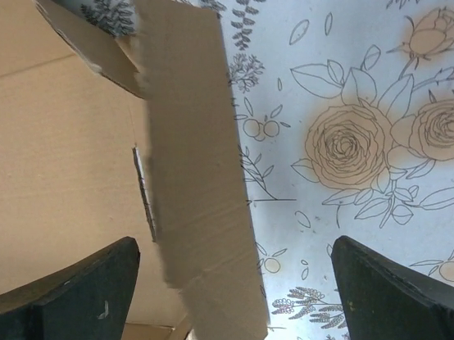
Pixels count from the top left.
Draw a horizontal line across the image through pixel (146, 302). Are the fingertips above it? Yes.
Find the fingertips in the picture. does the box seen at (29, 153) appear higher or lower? Higher.
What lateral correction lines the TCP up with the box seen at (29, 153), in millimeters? 142 mm left.
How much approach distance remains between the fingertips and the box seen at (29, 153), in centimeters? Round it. 10 cm.
